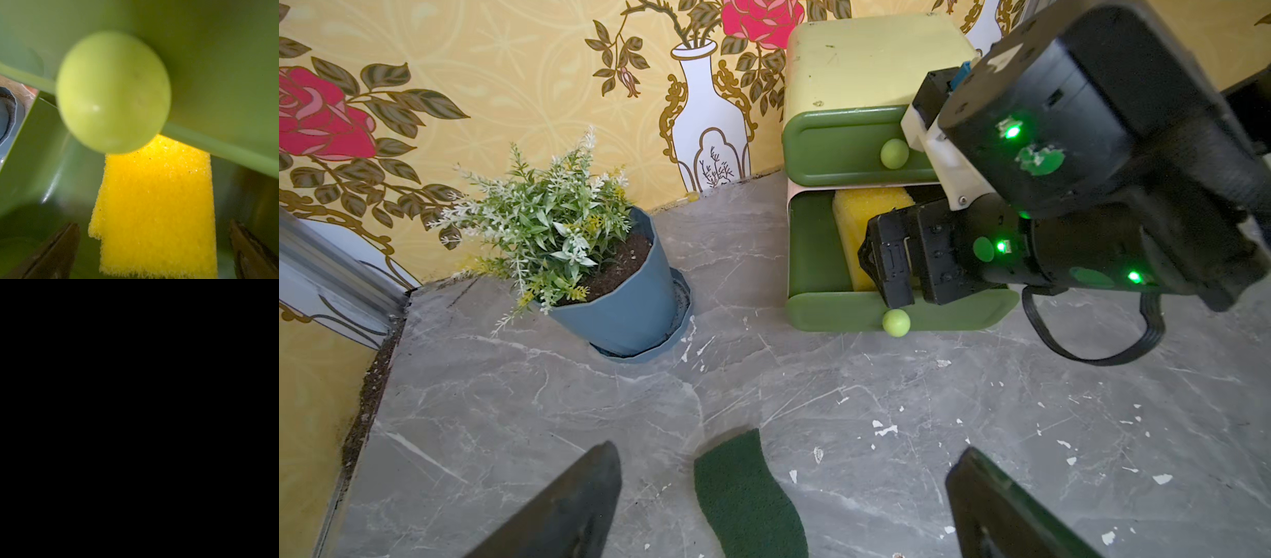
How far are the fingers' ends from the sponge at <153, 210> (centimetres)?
1.2 centimeters
